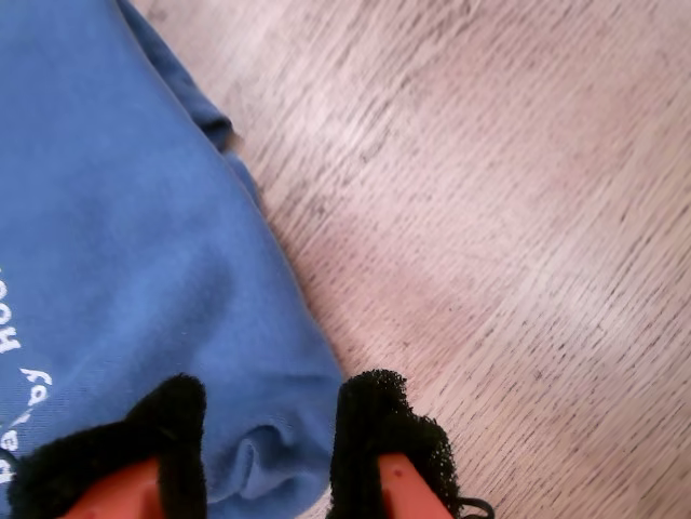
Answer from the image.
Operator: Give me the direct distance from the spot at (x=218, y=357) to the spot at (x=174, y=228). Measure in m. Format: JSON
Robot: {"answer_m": 0.048}
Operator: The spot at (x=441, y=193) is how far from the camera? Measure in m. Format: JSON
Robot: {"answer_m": 0.146}
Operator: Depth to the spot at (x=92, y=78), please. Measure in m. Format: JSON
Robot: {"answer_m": 0.124}
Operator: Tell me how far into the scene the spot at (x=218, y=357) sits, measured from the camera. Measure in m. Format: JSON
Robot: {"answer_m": 0.131}
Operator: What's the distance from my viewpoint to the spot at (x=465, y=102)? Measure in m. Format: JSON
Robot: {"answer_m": 0.145}
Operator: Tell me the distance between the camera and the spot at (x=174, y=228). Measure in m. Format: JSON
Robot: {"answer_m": 0.127}
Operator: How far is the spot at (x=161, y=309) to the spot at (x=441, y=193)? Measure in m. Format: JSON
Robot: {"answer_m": 0.115}
